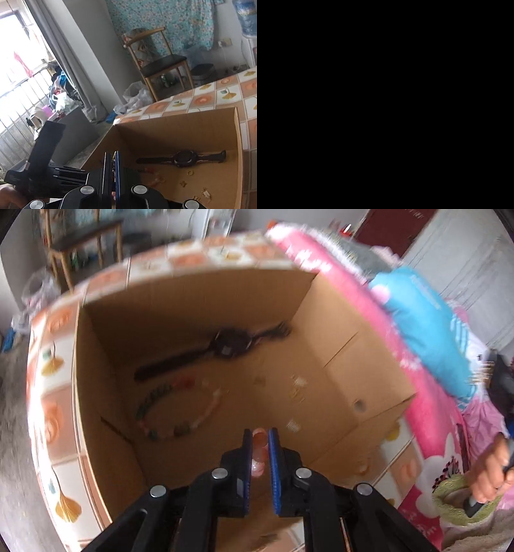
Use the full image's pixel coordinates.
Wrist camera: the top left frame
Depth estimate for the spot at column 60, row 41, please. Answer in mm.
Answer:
1626 millimeters
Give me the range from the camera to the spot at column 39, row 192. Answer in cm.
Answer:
16.1 centimeters
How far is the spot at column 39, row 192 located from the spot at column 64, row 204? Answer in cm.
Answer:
14.4 centimeters
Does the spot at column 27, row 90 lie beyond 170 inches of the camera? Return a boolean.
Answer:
False
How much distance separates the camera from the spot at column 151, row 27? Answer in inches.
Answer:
70.9 inches
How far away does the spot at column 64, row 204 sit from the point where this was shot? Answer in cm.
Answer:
6.0 centimeters
